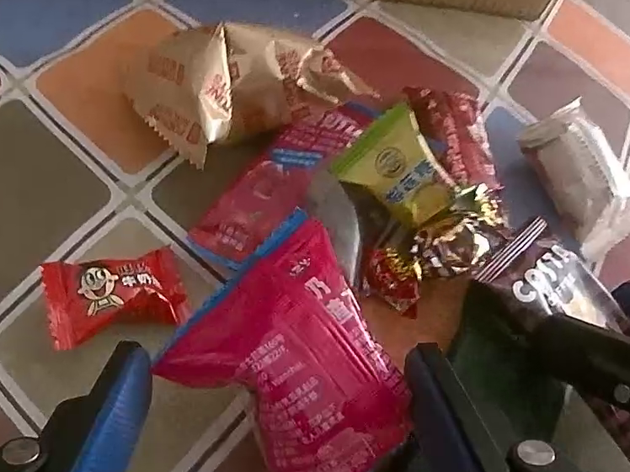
Carrying the pink-red snack packet at (285, 330) to the crinkly red packet at (88, 295) means a horizontal move to the left in the frame.
The horizontal direction the crinkly red packet at (88, 295) must move in the image to reach the Costa packet at (215, 82) is right.
Vertical direction of the pink-red snack packet at (285, 330) from the Costa packet at (215, 82) in the frame: down
Looking at the image, the crinkly red packet at (88, 295) is positioned relative to the Costa packet at (215, 82) in this vertical direction: down.
